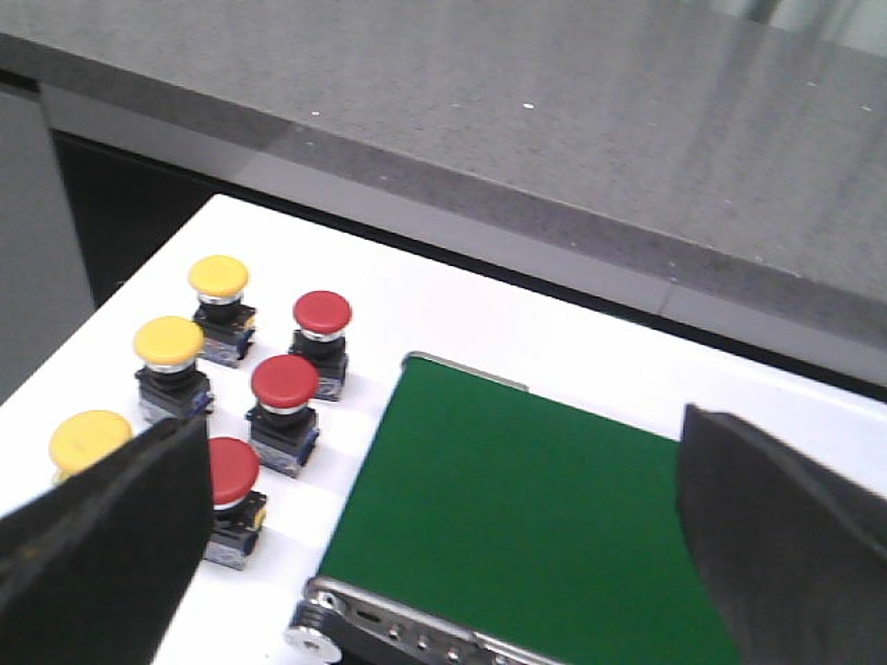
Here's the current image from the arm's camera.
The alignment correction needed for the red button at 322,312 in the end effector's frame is 7.4cm to the left and 8.6cm down.
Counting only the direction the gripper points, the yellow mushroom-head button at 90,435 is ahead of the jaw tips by 20.8cm.
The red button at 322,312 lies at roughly 43.7cm from the camera.
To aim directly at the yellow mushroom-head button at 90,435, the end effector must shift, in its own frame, down.
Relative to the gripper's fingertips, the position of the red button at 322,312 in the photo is higher.
